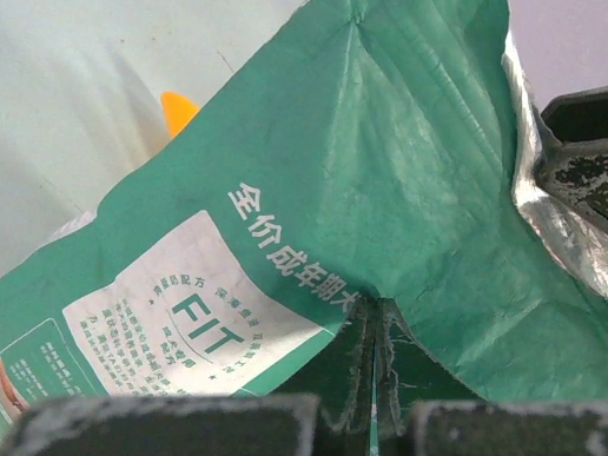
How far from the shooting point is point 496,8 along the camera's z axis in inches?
4.56

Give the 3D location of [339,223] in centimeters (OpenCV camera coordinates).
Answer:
(1.0, -0.1, 13.0)

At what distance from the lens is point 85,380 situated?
0.616 ft

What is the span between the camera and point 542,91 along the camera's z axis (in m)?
0.63

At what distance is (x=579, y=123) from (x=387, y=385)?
0.10 m

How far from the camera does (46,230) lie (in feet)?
1.30

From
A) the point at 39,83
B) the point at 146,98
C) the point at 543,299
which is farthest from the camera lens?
the point at 146,98

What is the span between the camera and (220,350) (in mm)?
162

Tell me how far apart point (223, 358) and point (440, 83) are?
0.10m

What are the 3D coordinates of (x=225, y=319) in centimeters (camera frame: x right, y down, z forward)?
(-2.3, 2.7, 15.5)

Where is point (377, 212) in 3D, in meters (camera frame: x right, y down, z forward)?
(0.019, -0.004, 0.131)

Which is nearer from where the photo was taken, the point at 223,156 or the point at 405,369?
the point at 405,369

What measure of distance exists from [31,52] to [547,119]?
41.4 cm

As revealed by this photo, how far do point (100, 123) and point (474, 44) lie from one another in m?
0.38

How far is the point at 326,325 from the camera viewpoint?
0.15 meters

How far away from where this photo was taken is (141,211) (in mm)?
161

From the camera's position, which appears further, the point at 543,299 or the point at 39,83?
the point at 39,83

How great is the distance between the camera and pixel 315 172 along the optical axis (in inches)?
5.01

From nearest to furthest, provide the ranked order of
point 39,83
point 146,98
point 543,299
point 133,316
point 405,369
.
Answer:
point 405,369 < point 543,299 < point 133,316 < point 39,83 < point 146,98

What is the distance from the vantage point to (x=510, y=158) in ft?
0.41

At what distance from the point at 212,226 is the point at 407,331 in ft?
0.21

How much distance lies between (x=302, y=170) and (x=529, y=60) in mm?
609
